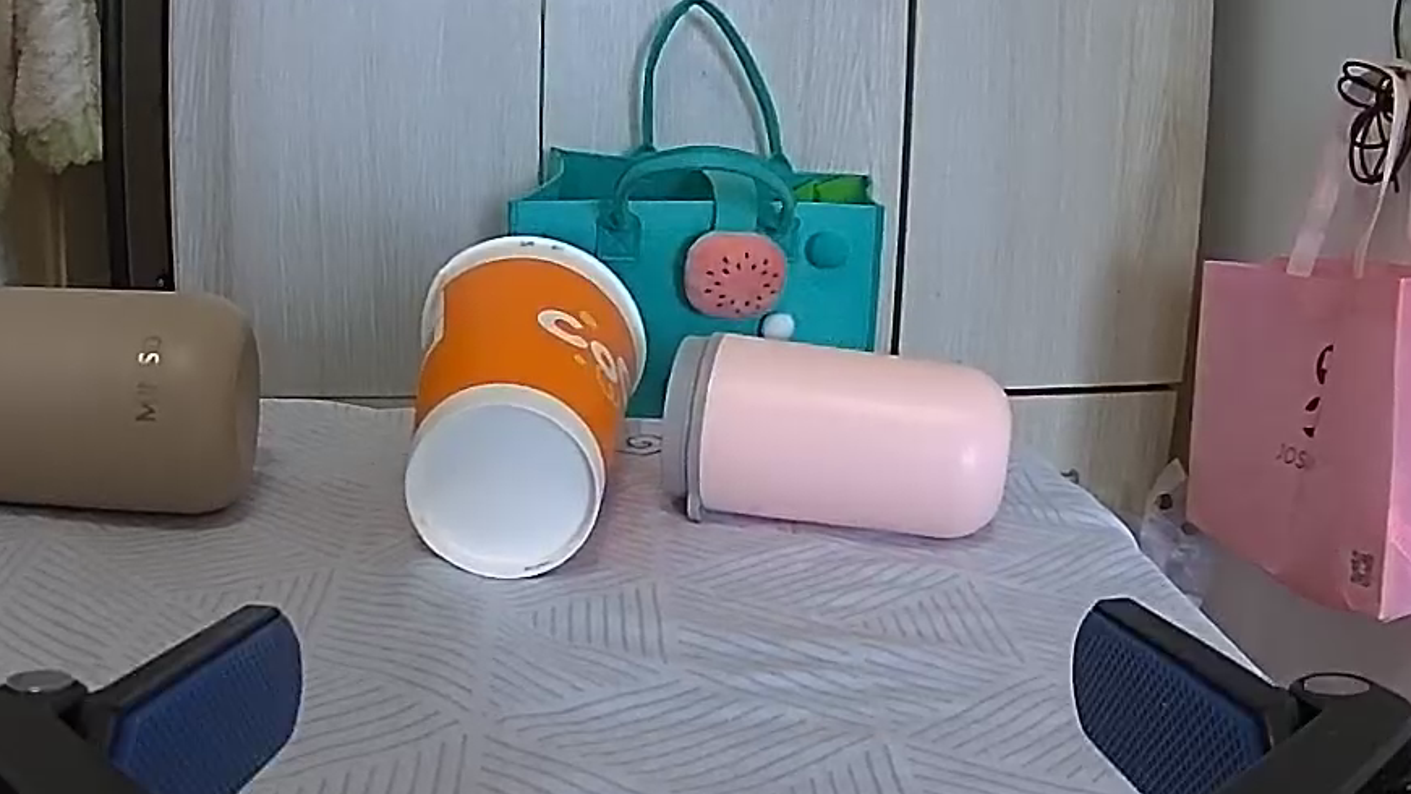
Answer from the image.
the pink cup located at (780, 430) end-to-end length	11 cm
the white patterned cloth located at (708, 738) depth	28 cm
the orange paper cup located at (537, 342) measured width	6 cm
sensor-to-pink cup located at (780, 430) distance	40 cm
the pink cup located at (780, 430)_width	6 cm
the tan tumbler depth from viewpoint	35 cm
